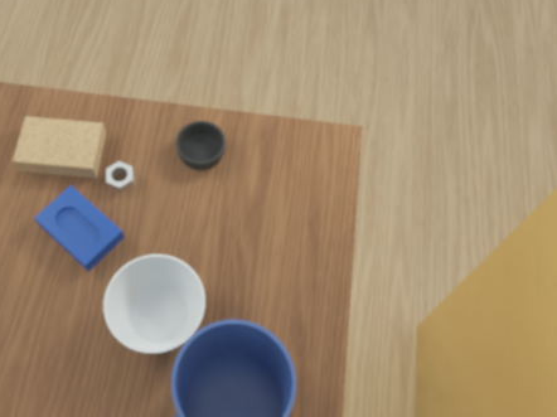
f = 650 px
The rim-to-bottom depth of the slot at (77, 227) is 0.4 centimeters.
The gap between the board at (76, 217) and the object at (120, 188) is 2.6 centimeters.
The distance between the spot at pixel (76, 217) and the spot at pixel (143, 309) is 11.3 centimeters.
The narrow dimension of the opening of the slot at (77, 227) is 2.4 centimeters.
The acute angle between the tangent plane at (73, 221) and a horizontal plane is 1 degree.
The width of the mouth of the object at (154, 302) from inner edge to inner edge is 8.4 centimeters.
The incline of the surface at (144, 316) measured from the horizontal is 0 degrees.
